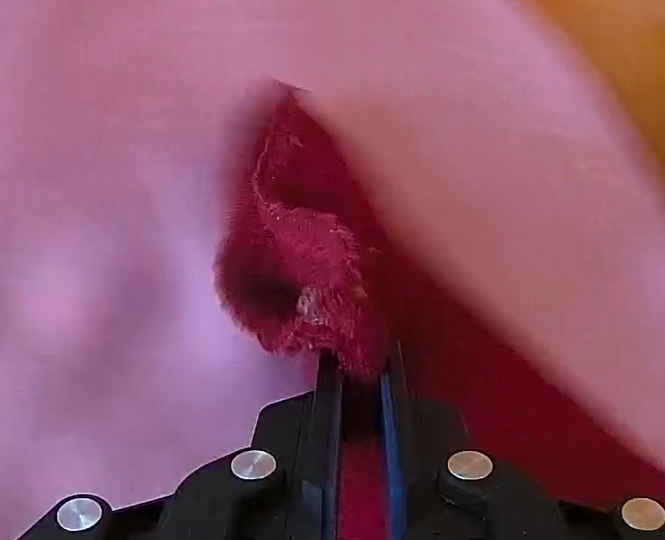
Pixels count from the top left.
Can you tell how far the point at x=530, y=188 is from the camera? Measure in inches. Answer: Close to 9.4in.
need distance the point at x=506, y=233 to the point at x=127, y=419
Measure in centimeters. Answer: About 15.8cm, straight-line.
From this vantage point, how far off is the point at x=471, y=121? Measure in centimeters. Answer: 23.0cm, roughly.
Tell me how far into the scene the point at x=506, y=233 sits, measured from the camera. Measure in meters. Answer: Estimated at 0.214m.
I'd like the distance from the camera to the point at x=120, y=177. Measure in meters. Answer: Estimated at 0.131m.
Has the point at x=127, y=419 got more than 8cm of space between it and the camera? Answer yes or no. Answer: yes
